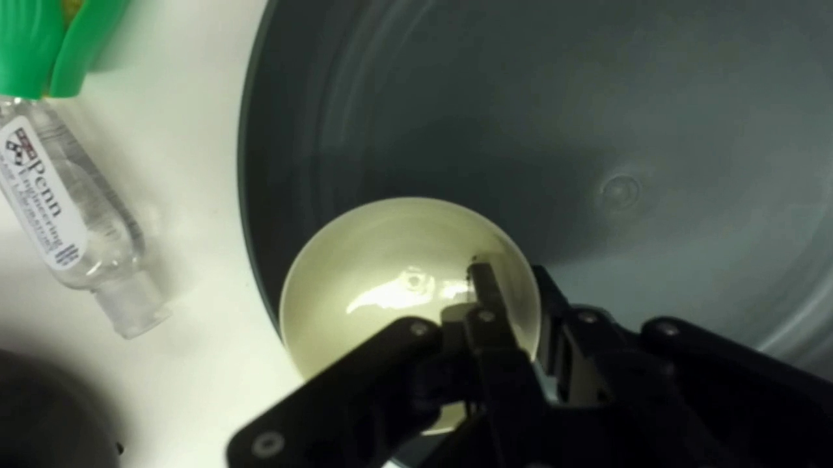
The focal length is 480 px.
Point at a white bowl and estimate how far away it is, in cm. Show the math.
Pixel: (377, 272)
Endpoints: (281, 296), (531, 270)
Apparent span = sqrt((531 - 281)**2 + (296 - 270)**2) = 251 px
True span ~ 7.9 cm
Distance from the camera = focal length * true span / apparent span = 480 * 7.9 / 251 = 15.1 cm
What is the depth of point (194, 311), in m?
0.199
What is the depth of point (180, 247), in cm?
19.0
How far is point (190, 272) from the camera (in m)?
0.193
